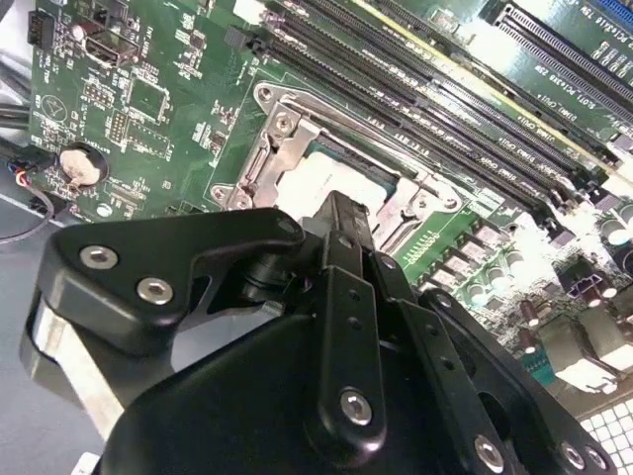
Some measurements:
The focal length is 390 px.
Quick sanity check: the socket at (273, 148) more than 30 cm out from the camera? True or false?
false
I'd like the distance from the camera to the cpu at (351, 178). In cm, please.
around 17.1 cm
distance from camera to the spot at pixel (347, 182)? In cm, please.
around 17.2 cm
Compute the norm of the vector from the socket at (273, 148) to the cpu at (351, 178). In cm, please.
around 3.7 cm
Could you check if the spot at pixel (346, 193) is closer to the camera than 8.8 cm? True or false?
false
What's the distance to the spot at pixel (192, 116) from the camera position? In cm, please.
around 17.3 cm
